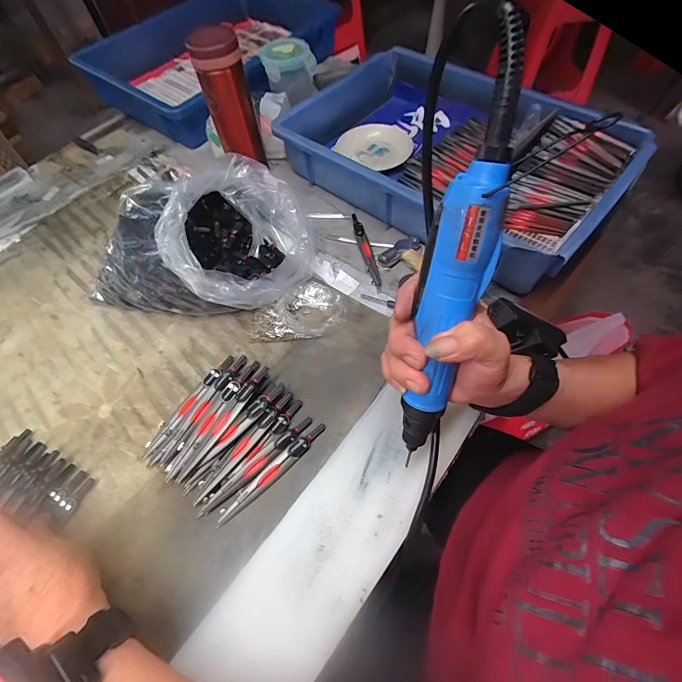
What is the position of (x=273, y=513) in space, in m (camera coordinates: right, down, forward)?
(-0.063, 0.160, 0.343)

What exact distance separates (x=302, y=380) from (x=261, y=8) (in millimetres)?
972

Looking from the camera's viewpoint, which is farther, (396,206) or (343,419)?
(396,206)

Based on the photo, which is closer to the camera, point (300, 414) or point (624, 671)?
point (624, 671)

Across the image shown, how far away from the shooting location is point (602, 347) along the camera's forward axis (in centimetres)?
90.3

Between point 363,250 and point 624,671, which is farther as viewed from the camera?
point 363,250

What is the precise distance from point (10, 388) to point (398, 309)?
1.511 feet

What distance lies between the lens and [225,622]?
28.8 centimetres

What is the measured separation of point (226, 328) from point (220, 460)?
6.51 inches

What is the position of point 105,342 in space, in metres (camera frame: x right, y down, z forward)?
(-0.288, 0.002, 0.454)

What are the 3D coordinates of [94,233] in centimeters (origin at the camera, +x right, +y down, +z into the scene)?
(-36.5, -15.9, 54.9)

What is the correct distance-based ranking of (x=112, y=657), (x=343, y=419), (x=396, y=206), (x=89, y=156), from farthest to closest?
(x=89, y=156), (x=396, y=206), (x=343, y=419), (x=112, y=657)

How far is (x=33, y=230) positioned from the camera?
1.837 ft

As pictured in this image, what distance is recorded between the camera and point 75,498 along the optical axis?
1.165 feet

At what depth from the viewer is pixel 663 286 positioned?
3.867 ft

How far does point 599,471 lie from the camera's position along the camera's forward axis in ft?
0.816

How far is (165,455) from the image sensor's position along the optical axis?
363 mm

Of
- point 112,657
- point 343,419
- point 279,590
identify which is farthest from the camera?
point 343,419

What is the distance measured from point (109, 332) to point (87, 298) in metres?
0.068

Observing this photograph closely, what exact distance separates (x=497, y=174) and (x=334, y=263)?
0.314 metres

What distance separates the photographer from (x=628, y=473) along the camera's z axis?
0.759 ft

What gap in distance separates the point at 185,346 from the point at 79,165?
44.9cm

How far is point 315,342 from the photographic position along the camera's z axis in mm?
433
